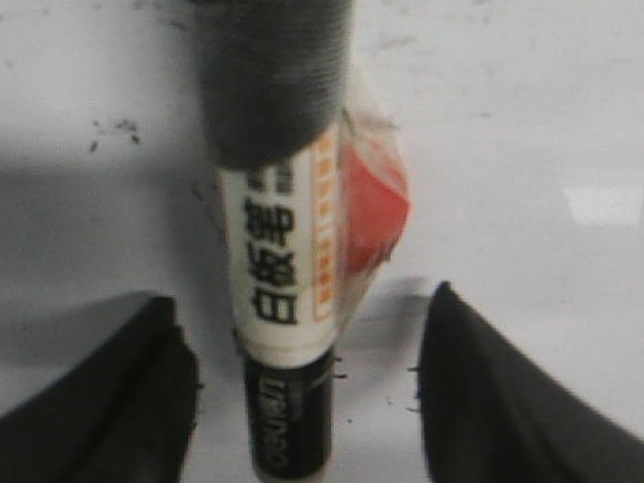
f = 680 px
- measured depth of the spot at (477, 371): 10.0 centimeters
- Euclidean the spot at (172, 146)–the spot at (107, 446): 4.8 centimeters
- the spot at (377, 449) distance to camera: 17.2 centimeters
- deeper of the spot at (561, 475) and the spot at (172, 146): The spot at (172, 146)
